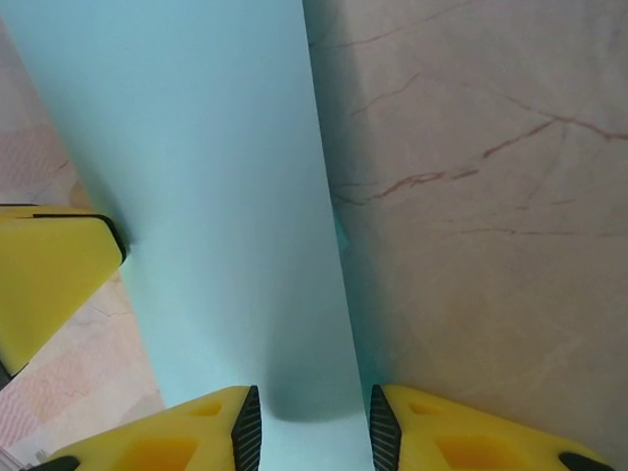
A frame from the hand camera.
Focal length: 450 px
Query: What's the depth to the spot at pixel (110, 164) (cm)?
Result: 12.1 centimeters.
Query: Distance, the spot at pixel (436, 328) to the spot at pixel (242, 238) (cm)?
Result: 4.6 centimeters.
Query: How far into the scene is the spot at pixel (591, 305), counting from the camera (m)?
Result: 0.063 meters.
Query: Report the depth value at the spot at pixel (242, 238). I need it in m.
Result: 0.100 meters.
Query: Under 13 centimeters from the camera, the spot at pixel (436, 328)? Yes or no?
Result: Yes.
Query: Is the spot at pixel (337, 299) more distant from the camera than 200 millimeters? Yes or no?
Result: No.
